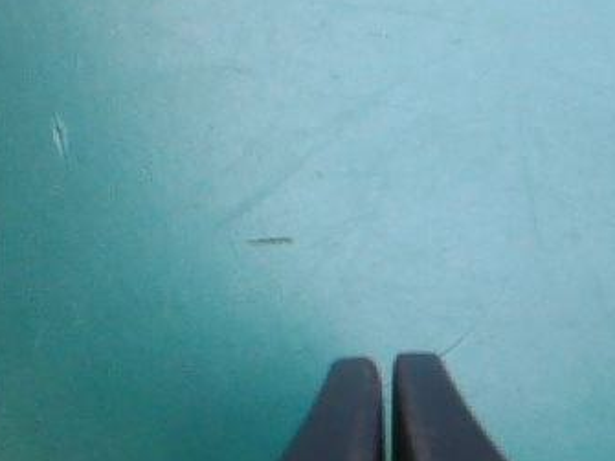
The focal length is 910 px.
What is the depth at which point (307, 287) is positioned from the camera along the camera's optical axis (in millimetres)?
206

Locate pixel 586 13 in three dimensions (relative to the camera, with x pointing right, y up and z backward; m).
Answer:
(0.068, 0.053, -0.216)

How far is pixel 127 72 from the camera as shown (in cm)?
21.0

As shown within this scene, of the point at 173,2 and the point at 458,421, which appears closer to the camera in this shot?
the point at 458,421

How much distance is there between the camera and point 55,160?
0.207 m

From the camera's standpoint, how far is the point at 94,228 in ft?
0.673

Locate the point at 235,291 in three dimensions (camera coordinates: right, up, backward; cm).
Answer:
(-1.6, -1.3, -20.5)

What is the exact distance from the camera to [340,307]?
0.205 m

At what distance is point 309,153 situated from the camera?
0.686 ft

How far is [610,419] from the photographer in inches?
8.06

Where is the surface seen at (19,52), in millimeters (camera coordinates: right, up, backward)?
(-64, 40, -209)

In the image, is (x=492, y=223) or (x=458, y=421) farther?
(x=492, y=223)

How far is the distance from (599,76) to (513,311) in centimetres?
6.1

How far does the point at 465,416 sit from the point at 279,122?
12.2cm

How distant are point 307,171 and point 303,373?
46 millimetres

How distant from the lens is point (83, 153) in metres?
0.207

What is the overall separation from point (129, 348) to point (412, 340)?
0.062m

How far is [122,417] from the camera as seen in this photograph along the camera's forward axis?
20.0 centimetres

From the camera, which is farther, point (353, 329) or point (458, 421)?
point (353, 329)

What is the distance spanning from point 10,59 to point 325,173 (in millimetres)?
75

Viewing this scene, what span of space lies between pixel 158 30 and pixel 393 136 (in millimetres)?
59
